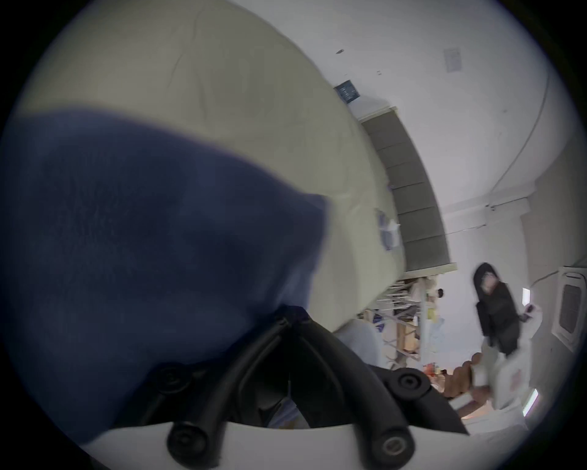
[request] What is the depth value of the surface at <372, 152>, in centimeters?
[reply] Around 80.9 centimeters.
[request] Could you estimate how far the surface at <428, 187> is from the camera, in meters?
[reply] 0.770 meters.
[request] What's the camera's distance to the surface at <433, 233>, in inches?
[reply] I'd say 28.8 inches.
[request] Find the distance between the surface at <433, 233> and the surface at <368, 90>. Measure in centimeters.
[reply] It's about 103.1 centimeters.
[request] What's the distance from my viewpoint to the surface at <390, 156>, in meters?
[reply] The surface at <390, 156> sits about 0.925 meters away.
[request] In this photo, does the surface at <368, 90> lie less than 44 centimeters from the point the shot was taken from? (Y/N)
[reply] N
